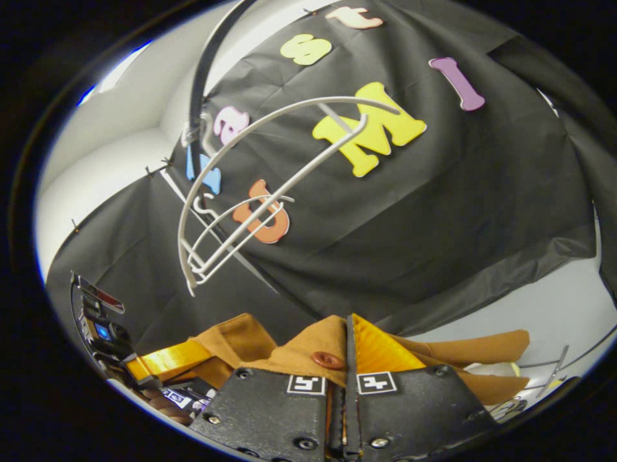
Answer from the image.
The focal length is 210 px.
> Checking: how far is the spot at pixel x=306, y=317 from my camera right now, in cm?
104.4 cm
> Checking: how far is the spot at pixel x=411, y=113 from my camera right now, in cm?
52.0 cm
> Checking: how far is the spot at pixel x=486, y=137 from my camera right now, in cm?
45.3 cm
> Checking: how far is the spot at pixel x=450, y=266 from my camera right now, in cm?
76.6 cm
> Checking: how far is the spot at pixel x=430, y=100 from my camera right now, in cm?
46.7 cm
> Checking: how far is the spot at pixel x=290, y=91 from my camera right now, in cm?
62.4 cm
